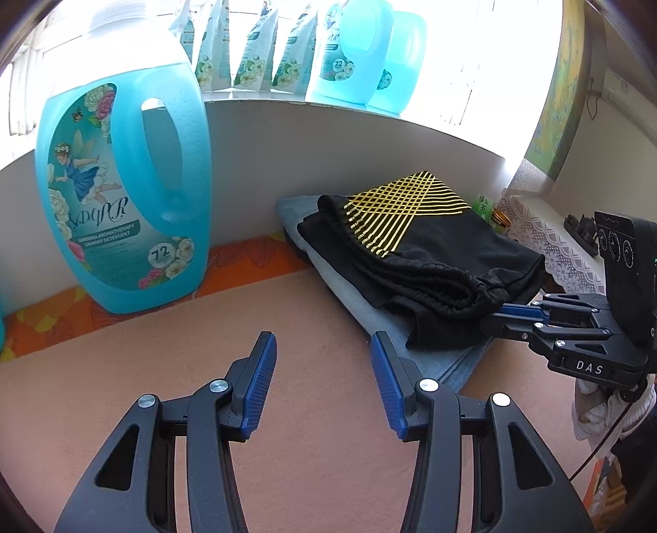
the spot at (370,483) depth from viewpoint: 146 millimetres
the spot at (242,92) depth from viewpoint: 301 millimetres
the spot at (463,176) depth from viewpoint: 534 millimetres
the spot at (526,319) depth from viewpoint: 142 millimetres
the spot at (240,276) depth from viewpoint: 283 millimetres
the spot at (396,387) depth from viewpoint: 77 millimetres
